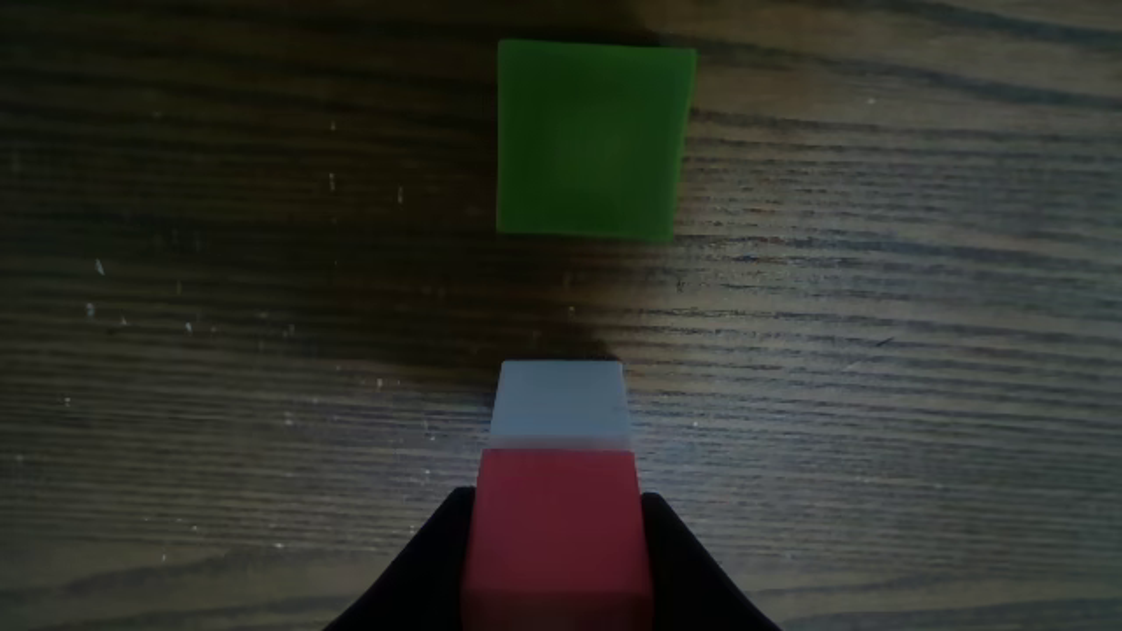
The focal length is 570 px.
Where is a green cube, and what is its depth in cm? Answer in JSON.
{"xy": [593, 99], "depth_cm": 7.6}
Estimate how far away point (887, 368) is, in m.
0.12
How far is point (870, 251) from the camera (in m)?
0.11
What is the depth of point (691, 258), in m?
0.11
